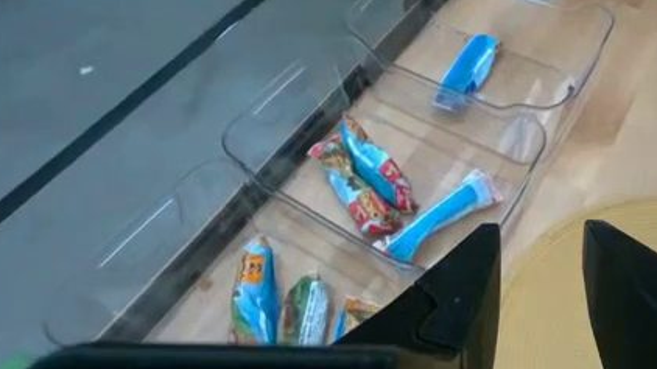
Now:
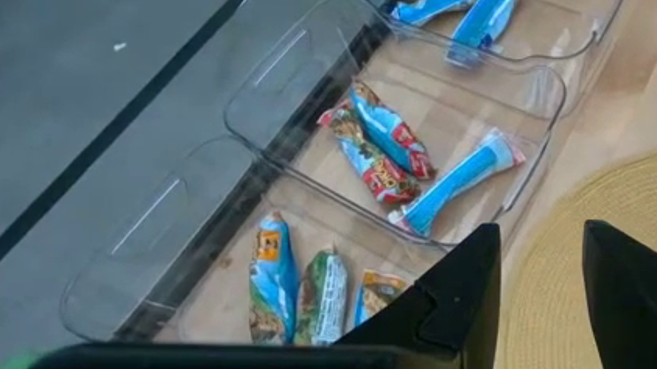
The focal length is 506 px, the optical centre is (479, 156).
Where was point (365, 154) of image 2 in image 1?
[352, 187]
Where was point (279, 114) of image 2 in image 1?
[271, 143]
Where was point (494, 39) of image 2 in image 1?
[477, 87]
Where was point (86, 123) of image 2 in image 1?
[42, 144]
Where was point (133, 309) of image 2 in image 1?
[110, 323]
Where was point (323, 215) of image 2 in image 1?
[307, 243]
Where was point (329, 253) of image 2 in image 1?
[313, 278]
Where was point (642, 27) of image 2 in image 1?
[612, 86]
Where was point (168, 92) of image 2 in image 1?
[135, 118]
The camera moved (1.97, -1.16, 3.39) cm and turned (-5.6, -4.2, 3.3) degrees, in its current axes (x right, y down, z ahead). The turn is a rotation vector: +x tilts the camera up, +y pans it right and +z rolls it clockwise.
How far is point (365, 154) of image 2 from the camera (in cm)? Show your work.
Same point in image 1: (352, 187)
Lens distortion: small
Without the rotation = (352, 187) rotated by (5.6, 4.2, -3.3) degrees = (392, 143)
Parallax in x = 392 - 365 = 27 px
Pixels from centre = 392 - 479 = -87 px
Depth = (focal length · move right - pixels from centre · move ahead) / parallax = (506 · 1.97 - (-87) · 3.39) / 27 = (996.82 - (-294.93)) / 27 = 1291.75 / 27 = 47.8 cm
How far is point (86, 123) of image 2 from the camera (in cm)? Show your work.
Same point in image 1: (42, 144)
Lens distortion: too large to triangulate
Estimated depth ≈ 168.3 cm
